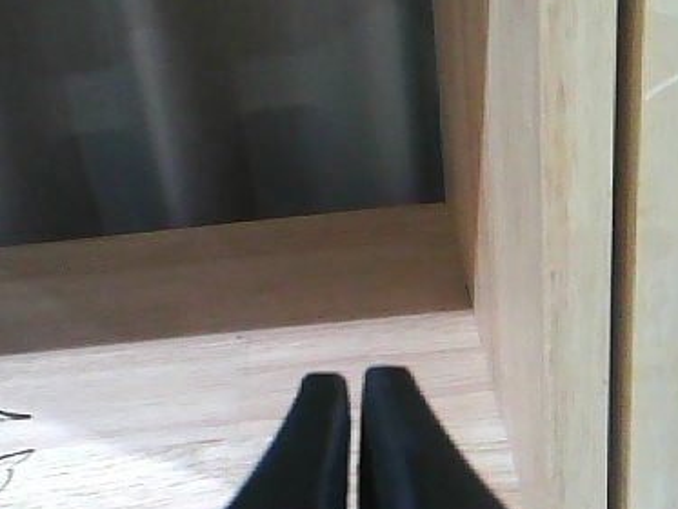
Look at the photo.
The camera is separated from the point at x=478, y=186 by 37.6cm.
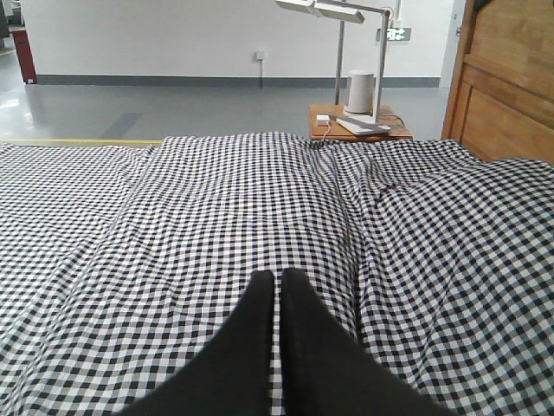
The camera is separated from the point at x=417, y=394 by 6.6cm.
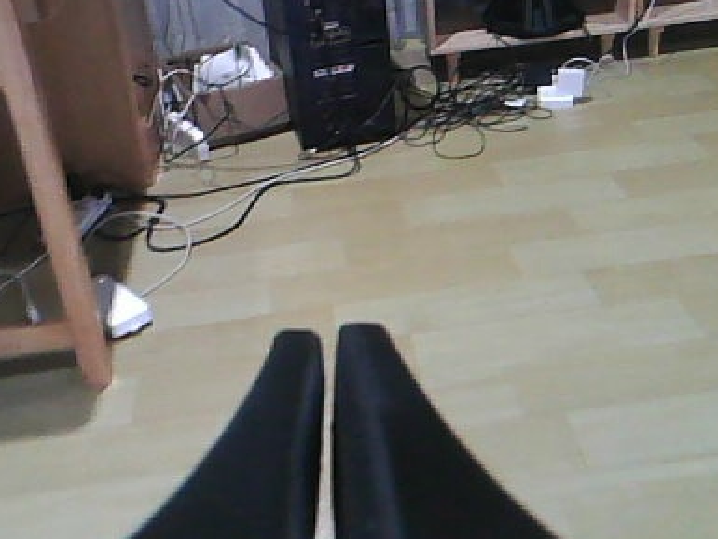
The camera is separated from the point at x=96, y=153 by 221.7cm.
